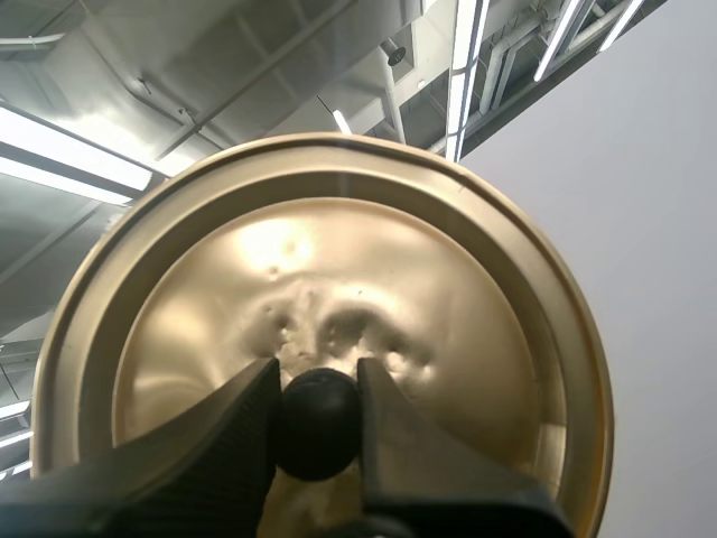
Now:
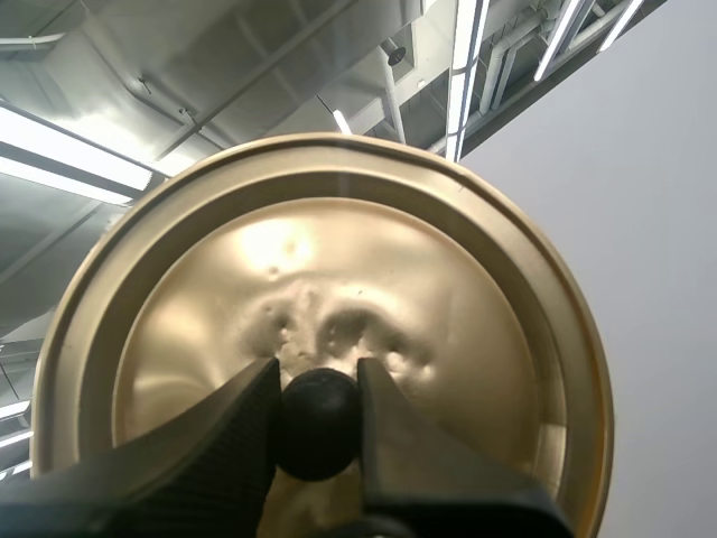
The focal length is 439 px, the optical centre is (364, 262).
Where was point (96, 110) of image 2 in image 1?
[96, 110]
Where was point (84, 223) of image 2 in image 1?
[84, 223]
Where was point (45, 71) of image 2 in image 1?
[45, 71]
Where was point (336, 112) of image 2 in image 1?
[336, 112]
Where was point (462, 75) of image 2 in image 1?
[462, 75]
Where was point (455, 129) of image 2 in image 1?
[455, 129]
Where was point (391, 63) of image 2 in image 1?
[391, 63]
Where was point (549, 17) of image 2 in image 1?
[549, 17]
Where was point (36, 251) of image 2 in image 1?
[36, 251]
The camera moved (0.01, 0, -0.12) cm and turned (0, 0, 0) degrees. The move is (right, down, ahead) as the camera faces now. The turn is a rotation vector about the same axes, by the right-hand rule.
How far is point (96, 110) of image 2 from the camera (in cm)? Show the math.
Same point in image 1: (96, 110)
Lens distortion: small
Without the rotation = (96, 110) rotated by (0, 0, 0) degrees = (96, 110)
Shift in x = 96 - 96 = 0 px, too small to triangulate
Depth ≈ 189.8 cm
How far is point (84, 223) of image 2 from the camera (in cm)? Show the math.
Same point in image 1: (84, 223)
Lens distortion: small
Without the rotation = (84, 223) rotated by (0, 0, 0) degrees = (84, 223)
Shift in x = 84 - 84 = 0 px, too small to triangulate
Depth ≈ 233.5 cm
